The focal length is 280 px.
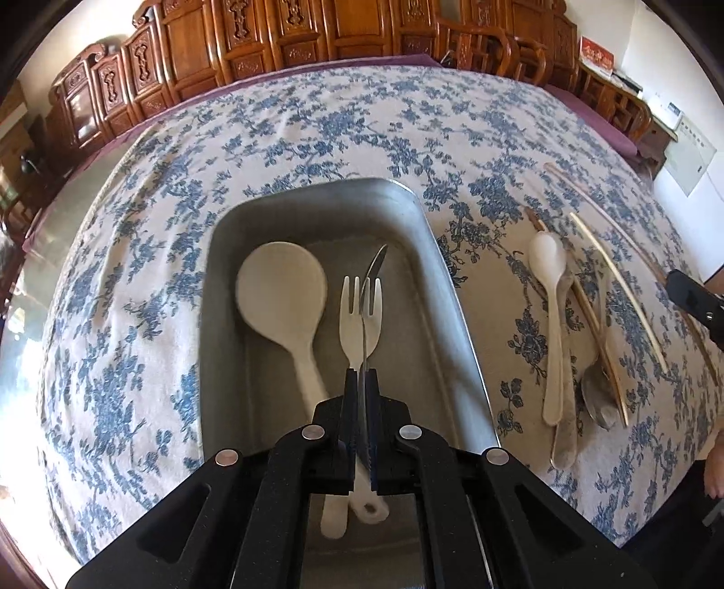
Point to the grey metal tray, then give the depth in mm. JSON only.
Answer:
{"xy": [420, 218], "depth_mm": 148}

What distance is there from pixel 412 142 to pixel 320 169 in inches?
4.36

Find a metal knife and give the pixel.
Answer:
(373, 272)

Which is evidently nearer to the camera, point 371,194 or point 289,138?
point 371,194

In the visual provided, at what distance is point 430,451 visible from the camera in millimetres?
68

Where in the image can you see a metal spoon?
[597,399]

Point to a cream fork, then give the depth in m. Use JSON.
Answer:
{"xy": [354, 317], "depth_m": 0.163}

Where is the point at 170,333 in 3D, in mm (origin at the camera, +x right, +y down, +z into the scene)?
(-146, 19, 176)

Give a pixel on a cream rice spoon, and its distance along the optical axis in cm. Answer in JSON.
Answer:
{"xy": [279, 286], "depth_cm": 16.1}

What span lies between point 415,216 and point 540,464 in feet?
0.57

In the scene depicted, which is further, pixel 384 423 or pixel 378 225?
pixel 378 225

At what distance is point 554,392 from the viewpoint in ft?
0.47

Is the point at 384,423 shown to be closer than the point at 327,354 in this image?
Yes

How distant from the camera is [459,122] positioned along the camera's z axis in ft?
0.97

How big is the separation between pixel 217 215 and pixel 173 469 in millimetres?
218

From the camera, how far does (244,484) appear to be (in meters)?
0.06

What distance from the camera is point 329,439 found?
0.08 m

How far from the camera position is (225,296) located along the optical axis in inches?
5.82

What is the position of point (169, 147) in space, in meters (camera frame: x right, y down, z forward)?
(-0.311, -0.260, 0.316)

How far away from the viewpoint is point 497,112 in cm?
32.3

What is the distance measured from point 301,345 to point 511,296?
0.484 ft

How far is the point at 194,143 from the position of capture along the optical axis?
1.012 ft
